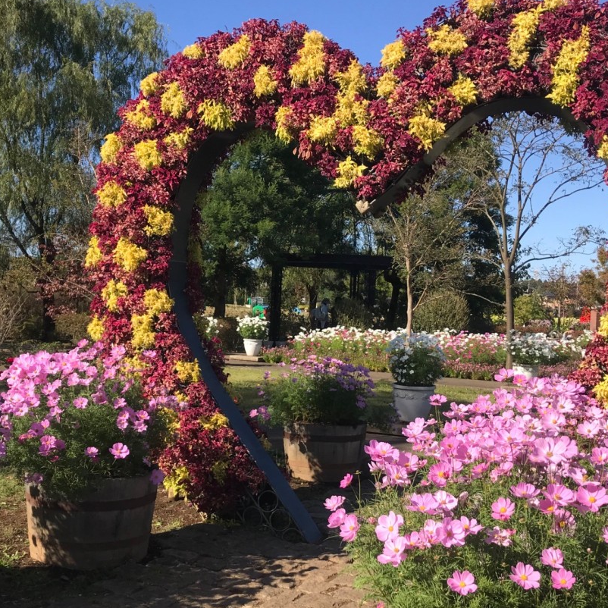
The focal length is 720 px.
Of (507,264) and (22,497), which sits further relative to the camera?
(507,264)

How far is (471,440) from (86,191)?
16097 mm

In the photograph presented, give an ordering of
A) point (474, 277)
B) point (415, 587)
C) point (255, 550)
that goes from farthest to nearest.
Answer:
point (474, 277), point (255, 550), point (415, 587)

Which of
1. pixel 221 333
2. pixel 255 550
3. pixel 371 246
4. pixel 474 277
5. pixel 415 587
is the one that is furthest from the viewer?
pixel 371 246

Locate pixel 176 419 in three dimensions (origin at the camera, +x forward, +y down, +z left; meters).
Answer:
(4.78, 0.77, 0.85)

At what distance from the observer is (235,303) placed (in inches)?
1812

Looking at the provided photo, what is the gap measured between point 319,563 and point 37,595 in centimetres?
153

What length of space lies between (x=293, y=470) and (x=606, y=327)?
319cm

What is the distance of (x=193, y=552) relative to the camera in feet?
13.9

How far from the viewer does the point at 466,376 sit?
1580 centimetres

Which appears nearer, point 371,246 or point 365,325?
point 365,325

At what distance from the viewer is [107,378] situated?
13.3ft

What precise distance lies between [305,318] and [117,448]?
77.9 ft

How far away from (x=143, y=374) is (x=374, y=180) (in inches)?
82.8

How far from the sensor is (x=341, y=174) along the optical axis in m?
4.30

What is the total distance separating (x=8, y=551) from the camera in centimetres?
414

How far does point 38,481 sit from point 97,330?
1.80m

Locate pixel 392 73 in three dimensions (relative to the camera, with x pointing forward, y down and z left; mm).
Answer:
(4281, -1348, -515)

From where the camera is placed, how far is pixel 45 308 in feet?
58.6

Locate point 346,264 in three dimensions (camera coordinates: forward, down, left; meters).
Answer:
(22.41, -1.20, -1.32)

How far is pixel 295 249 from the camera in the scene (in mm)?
23499

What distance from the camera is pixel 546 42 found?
3.91 m

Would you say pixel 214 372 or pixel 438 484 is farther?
pixel 214 372
